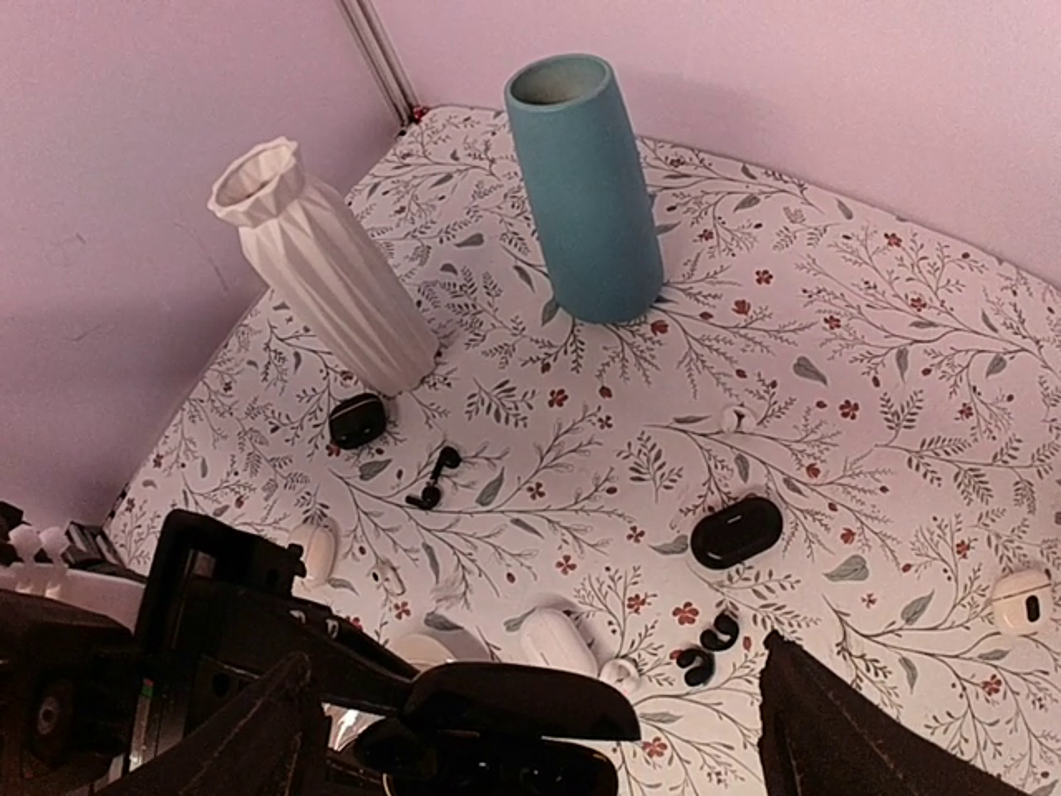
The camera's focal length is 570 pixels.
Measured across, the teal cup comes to 8.2 cm.
